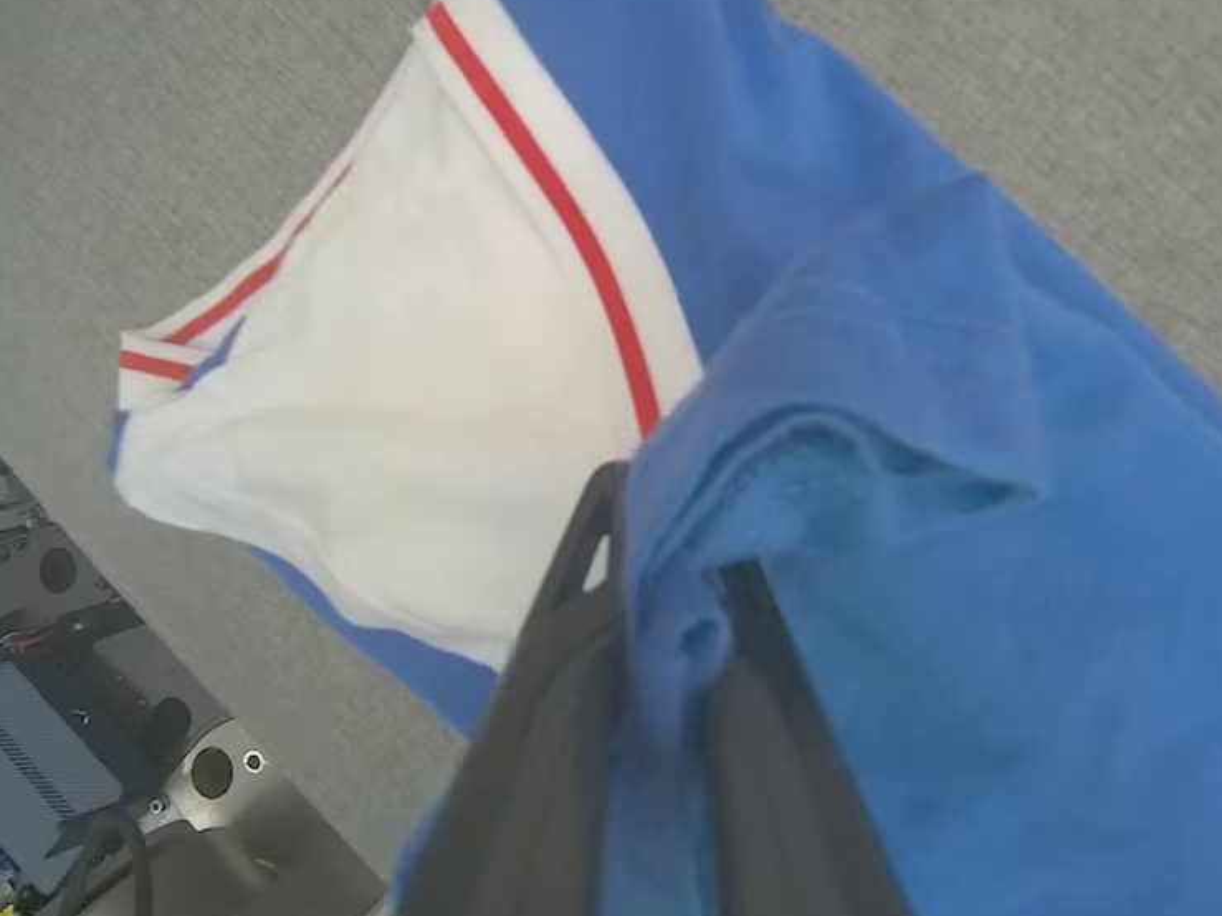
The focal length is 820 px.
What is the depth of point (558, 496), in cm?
17.2
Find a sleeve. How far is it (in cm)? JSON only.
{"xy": [391, 430], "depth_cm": 18.0}
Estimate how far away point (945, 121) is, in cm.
16.0
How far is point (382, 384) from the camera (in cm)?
18.3
